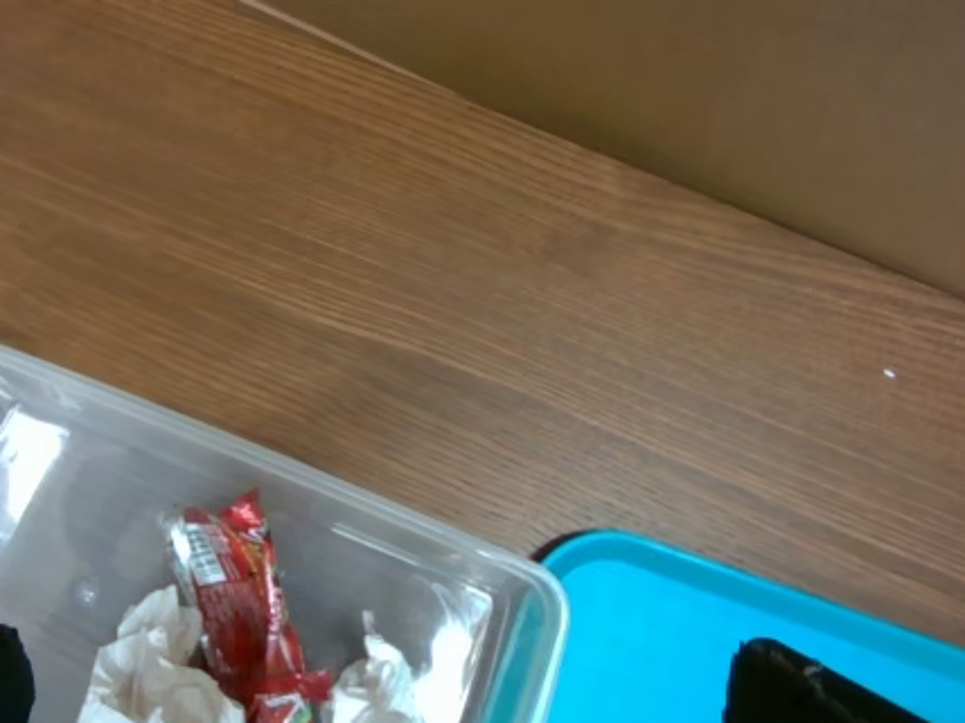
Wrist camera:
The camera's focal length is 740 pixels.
### To get my fingers lined up with the red wrapper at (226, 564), which way and how far do I move sideways, in cm?
7.6 cm to the left

### Does the TCP fall short of the red wrapper after 10 cm along its heading? Yes or no?
Yes

